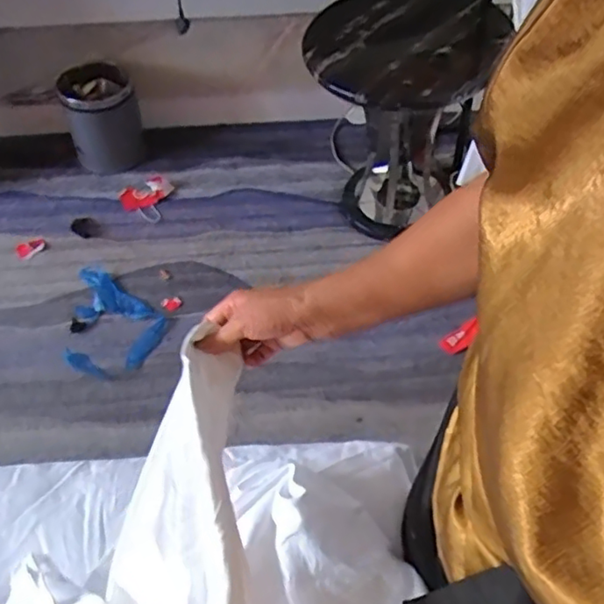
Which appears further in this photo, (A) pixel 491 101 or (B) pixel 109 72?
(B) pixel 109 72

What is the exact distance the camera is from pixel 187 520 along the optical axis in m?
0.500

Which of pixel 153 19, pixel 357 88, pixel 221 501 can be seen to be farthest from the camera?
pixel 153 19

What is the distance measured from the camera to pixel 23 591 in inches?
24.44

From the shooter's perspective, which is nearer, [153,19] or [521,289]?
[521,289]

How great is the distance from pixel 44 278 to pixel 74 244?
0.435 feet

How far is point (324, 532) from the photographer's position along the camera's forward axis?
0.648 metres

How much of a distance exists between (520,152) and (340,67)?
1268mm

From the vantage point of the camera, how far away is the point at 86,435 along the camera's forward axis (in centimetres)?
133.0

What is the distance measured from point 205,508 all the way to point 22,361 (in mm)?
1176

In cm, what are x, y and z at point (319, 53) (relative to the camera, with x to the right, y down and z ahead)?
(4.1, -59.3, 146.4)

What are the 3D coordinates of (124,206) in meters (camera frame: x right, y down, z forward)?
(-0.556, -0.297, 1.880)

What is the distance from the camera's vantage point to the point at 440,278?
51.3cm

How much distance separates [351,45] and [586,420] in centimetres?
142.4

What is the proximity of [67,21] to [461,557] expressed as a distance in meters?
1.878

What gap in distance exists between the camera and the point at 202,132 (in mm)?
2071

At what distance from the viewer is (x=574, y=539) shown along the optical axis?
23.8 cm

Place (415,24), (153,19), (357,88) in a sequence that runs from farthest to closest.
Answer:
(153,19), (415,24), (357,88)

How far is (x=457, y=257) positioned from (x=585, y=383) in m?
0.281

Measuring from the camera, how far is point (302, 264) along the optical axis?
5.787 ft

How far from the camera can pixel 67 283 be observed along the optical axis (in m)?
1.665

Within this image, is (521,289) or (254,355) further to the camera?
(254,355)

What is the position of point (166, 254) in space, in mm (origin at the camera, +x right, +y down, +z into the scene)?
(-395, -136, 1749)
